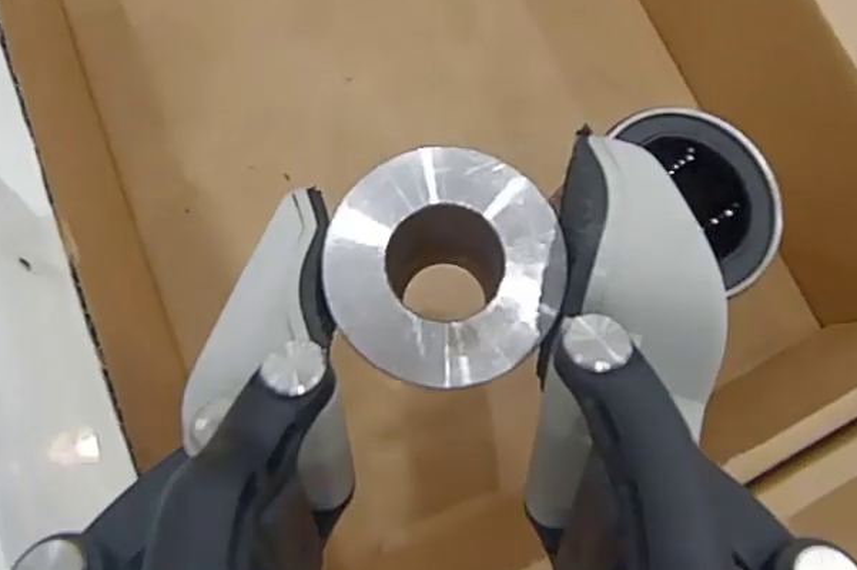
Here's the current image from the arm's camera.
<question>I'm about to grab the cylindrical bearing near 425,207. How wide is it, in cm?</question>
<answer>Best guess: 3.8cm.</answer>
